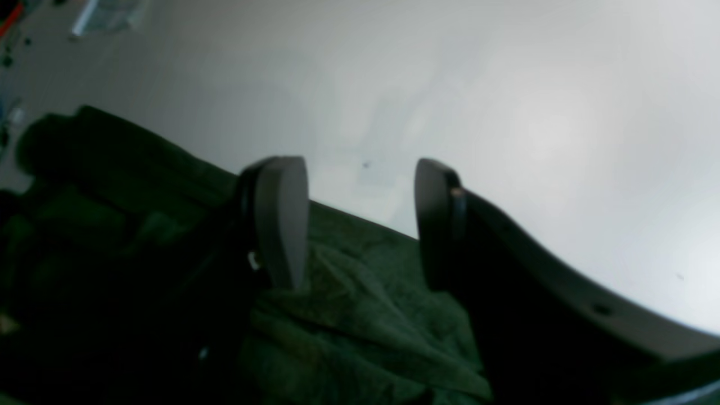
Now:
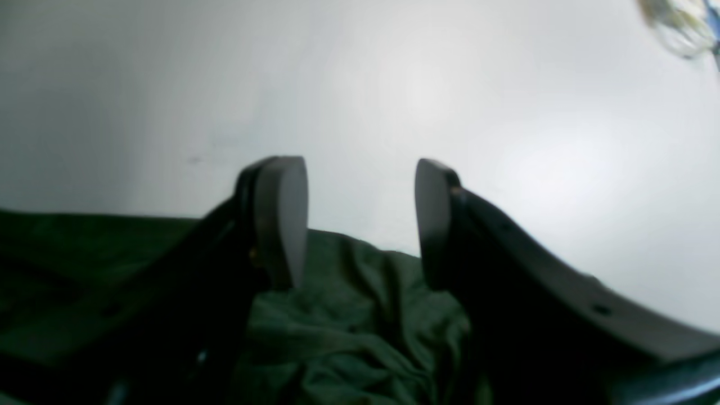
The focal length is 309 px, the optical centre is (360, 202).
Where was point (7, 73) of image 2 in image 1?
[248, 65]
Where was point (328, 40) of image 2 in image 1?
[518, 83]
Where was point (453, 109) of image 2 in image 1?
[646, 181]
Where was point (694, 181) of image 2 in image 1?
out of view
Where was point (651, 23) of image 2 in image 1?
out of view
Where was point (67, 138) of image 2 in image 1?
[276, 123]
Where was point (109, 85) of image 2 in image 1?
[317, 88]
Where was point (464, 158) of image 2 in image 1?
[649, 237]
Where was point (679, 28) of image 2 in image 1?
out of view
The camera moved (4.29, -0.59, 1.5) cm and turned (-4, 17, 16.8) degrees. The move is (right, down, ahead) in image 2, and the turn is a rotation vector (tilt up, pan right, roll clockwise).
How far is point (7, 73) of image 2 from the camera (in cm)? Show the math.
Same point in image 1: (248, 65)
Lens distortion: too large to triangulate
Depth ≈ 23.7 cm
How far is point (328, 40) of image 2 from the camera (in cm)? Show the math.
Same point in image 1: (518, 83)
Lens distortion: small
With the camera's turn undone = (518, 83) rotated by (4, -17, -16.8) degrees = (379, 43)
Parallax in x = 379 − 328 = 51 px
Pixels from centre = 379 − 360 = 19 px
Depth = (focal length × move right − pixels from centre × move ahead) / parallax = (309 × 4.29 − 19 × 1.5) / 51 = (1325.61 − 28.5) / 51 = 1297.11 / 51 = 25.4 cm
